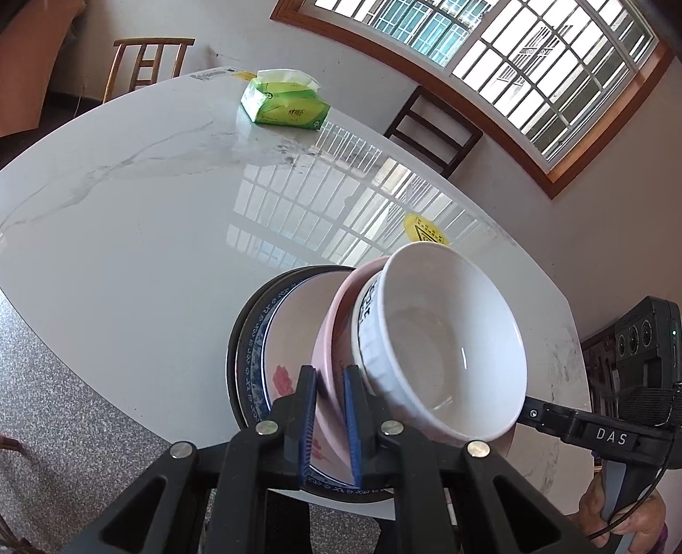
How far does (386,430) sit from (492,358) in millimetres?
131

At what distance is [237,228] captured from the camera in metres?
0.27

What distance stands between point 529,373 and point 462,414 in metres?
0.34

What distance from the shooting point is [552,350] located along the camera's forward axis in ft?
1.56

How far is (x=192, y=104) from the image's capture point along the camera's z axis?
370 mm

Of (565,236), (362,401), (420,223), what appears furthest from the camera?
(565,236)

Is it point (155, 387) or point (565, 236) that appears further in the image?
point (565, 236)

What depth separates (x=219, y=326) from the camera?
0.20 meters

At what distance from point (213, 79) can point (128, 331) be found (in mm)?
581

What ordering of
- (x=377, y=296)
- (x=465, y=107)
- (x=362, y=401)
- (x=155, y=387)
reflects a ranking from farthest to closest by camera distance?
(x=465, y=107) > (x=155, y=387) > (x=377, y=296) > (x=362, y=401)

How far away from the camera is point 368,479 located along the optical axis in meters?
0.06

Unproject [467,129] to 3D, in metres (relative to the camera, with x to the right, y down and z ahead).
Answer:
(0.541, -0.640, 0.994)

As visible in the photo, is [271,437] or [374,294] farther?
[374,294]

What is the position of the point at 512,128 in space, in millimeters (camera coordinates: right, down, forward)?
(808, -715, 1009)

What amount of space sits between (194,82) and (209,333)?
21.79 inches

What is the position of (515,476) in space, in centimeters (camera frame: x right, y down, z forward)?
(4.6, 5.0, 4.8)

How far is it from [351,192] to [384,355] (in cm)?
33.1

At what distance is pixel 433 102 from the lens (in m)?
0.95

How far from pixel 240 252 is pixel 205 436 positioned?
6.51 inches

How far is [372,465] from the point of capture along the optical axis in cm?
6.2

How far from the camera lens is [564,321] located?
2.050ft

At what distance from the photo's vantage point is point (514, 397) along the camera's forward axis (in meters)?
0.13

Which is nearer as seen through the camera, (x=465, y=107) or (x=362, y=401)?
(x=362, y=401)
